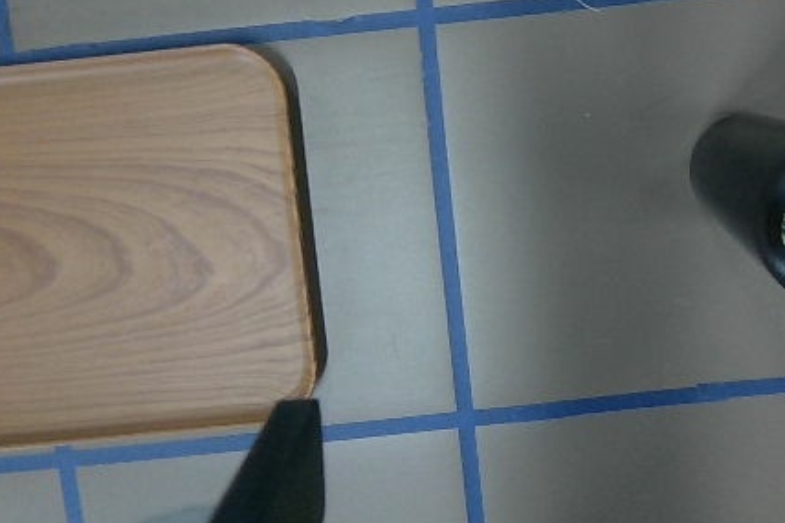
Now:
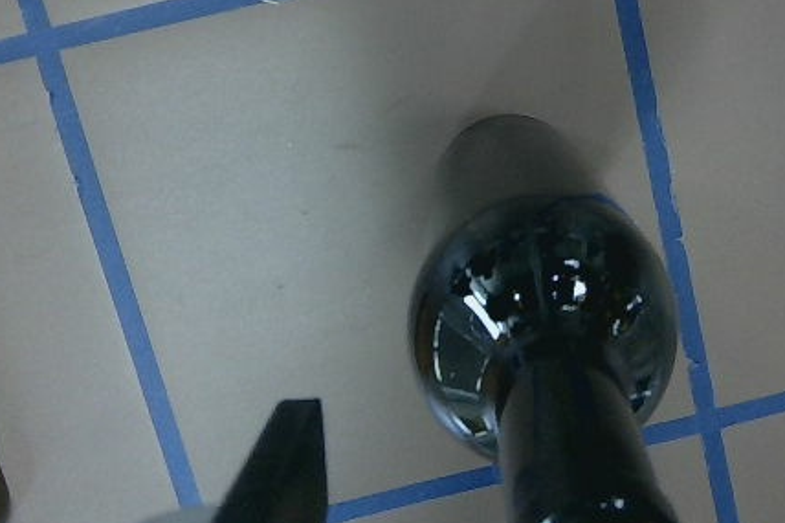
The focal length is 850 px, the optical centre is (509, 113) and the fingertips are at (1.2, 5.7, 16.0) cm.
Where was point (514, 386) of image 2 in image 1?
out of view
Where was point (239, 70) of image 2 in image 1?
[560, 56]
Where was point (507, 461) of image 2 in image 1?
out of view
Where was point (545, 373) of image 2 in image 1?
out of view
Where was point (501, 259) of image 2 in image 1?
out of view
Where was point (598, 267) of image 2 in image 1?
out of view
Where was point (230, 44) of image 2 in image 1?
[557, 36]
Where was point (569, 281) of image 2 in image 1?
out of view
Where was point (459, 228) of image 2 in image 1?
[782, 161]
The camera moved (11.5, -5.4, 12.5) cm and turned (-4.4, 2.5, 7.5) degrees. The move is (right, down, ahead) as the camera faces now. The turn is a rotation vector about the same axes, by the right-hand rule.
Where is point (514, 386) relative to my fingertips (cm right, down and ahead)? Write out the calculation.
In image 1: out of view, so can't triangulate
Depth: about 18.9 cm
Right of the camera = (x - centre x) * depth / focal length = (514 - 509) * 18.9 / 850 = 0.1 cm
Down from the camera = (y - centre y) * depth / focal length = (386 - 113) * 18.9 / 850 = 6.1 cm
From the fingertips = (right, down, depth) - fingertips = (0.1, 6.1, 18.9) - (1.2, 5.7, 16.0) = (-1.1, 0.4, 2.9) cm
Between the fingers? no
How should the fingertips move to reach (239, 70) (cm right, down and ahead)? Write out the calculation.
In image 1: (560, 56)
Lens distortion: small
Corrected for the turn = (560, 56) rotated by (4.4, -2.5, -7.5) degrees = (511, -14)
Disparity in x = 511 - 239 = 272 px
Pixels from centre = 511 - 509 = 2 px
Depth = (focal length * move right - pixels from centre * move ahead) / disparity = (850 * 11.5 - 2 * 12.5) / 272 = (9775 - 25) / 272 = 9750 / 272 = 35.8 cm
Right of the camera = (x - centre x) * depth / focal length = (239 - 509) * 35.8 / 850 = -11.4 cm
Down from the camera = (y - centre y) * depth / focal length = (70 - 113) * 35.8 / 850 = -1.8 cm
From the fingertips = (right, down, depth) - fingertips = (-11.4, -1.8, 35.8) - (1.2, 5.7, 16.0) = (-12.6, -7.5, 19.8) cm
Between the fingers? no
